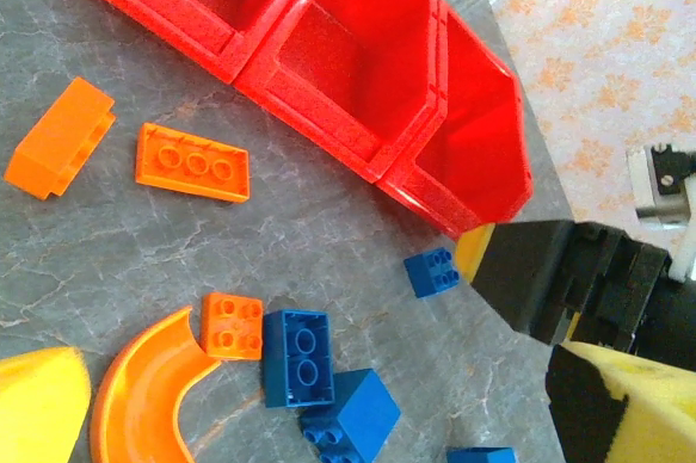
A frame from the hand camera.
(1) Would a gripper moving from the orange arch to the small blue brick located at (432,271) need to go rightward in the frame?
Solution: yes
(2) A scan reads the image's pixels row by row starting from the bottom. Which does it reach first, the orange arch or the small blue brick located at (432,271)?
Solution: the orange arch
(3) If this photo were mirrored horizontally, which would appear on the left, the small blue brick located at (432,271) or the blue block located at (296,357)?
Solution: the small blue brick
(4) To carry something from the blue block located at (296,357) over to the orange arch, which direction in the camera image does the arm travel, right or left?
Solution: left
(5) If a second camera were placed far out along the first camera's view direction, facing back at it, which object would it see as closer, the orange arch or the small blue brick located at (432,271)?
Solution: the small blue brick
